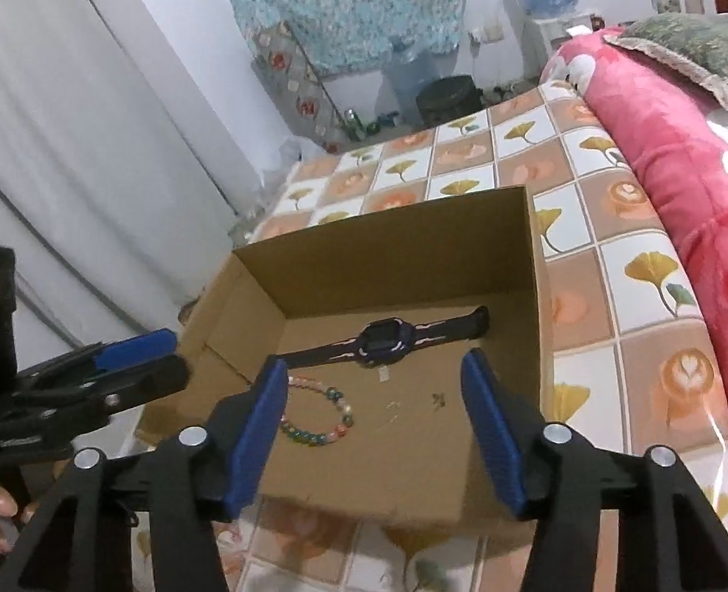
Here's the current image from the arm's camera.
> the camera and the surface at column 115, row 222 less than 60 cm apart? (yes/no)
No
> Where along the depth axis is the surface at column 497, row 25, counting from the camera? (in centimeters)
146.1
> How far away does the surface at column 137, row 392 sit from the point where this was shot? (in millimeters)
146
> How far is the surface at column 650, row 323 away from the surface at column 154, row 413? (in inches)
16.0
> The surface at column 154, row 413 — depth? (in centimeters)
28.4
